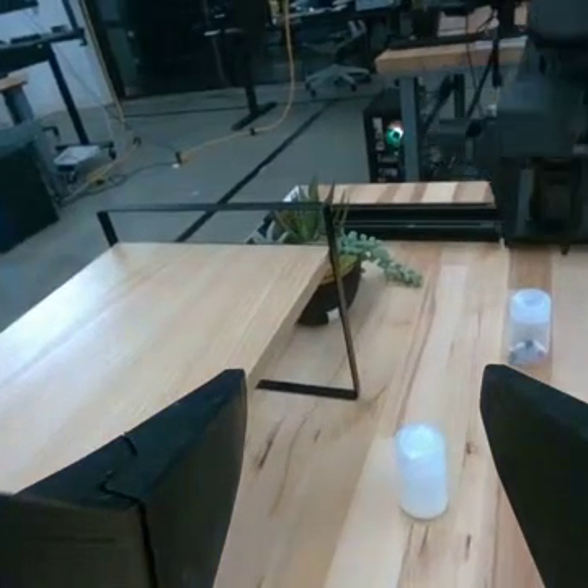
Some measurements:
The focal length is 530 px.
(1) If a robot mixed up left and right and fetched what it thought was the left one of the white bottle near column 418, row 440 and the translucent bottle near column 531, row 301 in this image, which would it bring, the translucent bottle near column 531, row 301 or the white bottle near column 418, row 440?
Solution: the translucent bottle
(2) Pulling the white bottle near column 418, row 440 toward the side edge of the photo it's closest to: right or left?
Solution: right
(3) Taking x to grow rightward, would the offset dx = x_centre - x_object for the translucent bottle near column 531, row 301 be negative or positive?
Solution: negative
